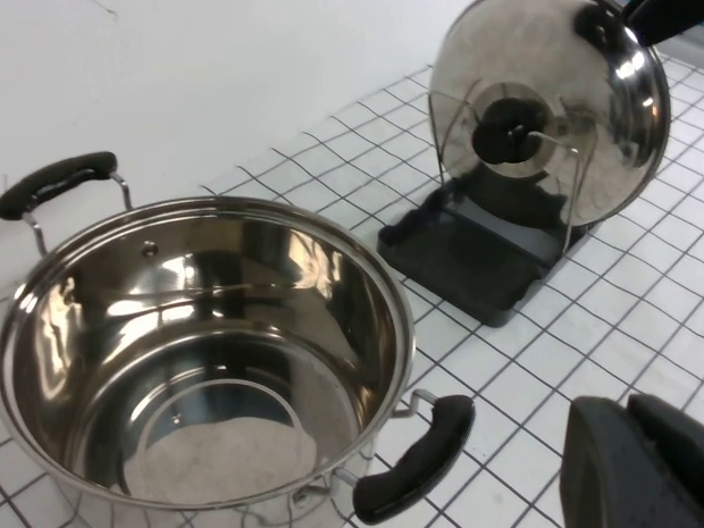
In this picture, how far from the camera is the black knob at (509, 128)? Answer: I'd say 53.5 centimeters.
What is the range offset of the rack at (469, 248) behind the deep steel pot at (198, 345)? Answer: About 13.6 centimeters.
Order the pot lid at (566, 88) and pixel (30, 517) by distance to the camera: which is closest? Answer: Going with pixel (30, 517).
Estimate the camera's range to pixel (183, 207). Answer: Close to 45.2 centimeters.
what depth is pixel (647, 154) at Answer: The depth is 52.0 centimeters.
Need to know if pixel (519, 464) is further from the camera than pixel (325, 70). Answer yes or no. Answer: no
I'd like the distance from the camera to pixel (604, 148). Answer: Roughly 52.1 centimeters.
How much distance lies between the rack at (469, 248) and the pot lid at (566, 88), point to point? Answer: Best guess: 18.6 centimeters.
